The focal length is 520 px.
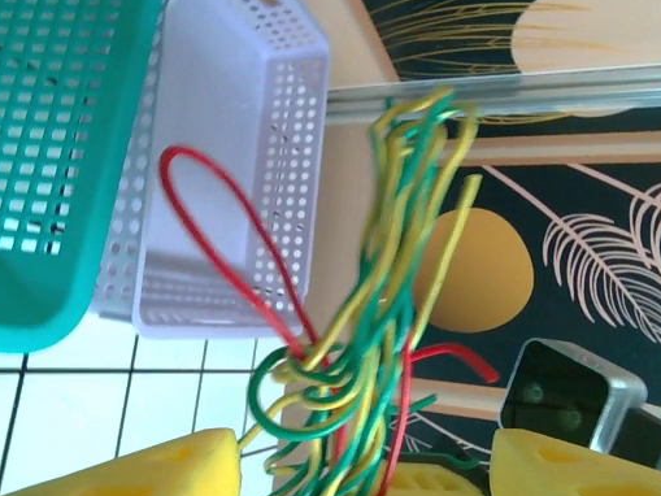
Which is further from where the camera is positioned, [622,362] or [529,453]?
[622,362]

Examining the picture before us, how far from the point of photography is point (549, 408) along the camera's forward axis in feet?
0.623

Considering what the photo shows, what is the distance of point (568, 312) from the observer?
645mm

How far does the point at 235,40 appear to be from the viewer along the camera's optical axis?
0.561m

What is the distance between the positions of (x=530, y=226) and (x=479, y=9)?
0.283 meters

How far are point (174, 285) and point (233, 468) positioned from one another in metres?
0.417

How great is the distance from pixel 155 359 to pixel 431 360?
382mm

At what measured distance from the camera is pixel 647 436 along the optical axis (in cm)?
16.7

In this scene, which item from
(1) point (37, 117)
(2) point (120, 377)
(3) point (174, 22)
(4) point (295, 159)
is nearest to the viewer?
(1) point (37, 117)

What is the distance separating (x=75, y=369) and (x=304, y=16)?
39.7 cm

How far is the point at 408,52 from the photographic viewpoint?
2.269ft

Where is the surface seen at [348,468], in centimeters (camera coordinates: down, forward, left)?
(6.3, 14.4, -0.5)

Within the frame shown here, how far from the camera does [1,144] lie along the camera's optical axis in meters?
0.296

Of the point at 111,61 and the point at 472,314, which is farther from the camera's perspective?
the point at 472,314

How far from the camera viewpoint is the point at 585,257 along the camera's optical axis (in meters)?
0.651

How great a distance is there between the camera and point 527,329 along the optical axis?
661 mm

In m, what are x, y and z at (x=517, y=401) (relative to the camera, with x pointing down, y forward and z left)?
(0.063, 0.203, -0.076)

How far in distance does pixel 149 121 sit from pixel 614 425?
0.319 m

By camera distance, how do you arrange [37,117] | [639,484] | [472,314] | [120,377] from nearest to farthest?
[639,484] < [37,117] < [120,377] < [472,314]

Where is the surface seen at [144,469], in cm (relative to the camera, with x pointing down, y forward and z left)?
(3.3, 7.5, 2.7)

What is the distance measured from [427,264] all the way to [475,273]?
0.226 ft

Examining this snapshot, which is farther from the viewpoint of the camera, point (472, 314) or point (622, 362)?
point (472, 314)

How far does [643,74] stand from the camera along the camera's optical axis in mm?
647
